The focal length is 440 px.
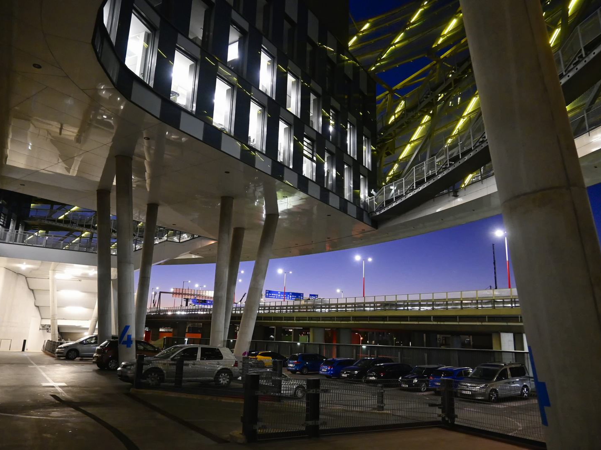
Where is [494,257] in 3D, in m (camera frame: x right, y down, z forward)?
(27.50, 4.58, 61.58)

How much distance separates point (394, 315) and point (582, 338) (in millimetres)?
41361

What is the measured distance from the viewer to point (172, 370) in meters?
15.3

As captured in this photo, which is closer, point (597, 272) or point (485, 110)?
point (597, 272)

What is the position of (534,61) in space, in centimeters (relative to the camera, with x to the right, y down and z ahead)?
(278, -196, 518)

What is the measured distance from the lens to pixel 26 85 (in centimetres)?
1594

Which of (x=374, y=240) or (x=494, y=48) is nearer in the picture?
(x=494, y=48)

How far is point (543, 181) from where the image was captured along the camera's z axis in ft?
15.8

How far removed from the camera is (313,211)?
100 feet

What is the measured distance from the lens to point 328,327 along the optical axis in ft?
179

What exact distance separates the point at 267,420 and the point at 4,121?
1807cm

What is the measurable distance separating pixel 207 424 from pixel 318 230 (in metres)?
26.7

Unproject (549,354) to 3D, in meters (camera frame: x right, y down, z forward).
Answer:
(2.65, 1.38, 4.62)

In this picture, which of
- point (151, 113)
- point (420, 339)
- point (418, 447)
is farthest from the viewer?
point (420, 339)

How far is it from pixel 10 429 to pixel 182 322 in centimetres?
6740

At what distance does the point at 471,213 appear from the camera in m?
29.8

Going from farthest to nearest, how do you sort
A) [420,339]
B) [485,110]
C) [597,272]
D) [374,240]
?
[420,339]
[374,240]
[485,110]
[597,272]

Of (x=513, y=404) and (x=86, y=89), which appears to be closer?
(x=513, y=404)

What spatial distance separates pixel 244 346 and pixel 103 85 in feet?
62.5

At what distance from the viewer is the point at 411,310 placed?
42540 millimetres

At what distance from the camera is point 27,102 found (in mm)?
17280

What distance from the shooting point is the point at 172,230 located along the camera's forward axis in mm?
46973

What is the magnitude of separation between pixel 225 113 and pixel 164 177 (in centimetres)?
541
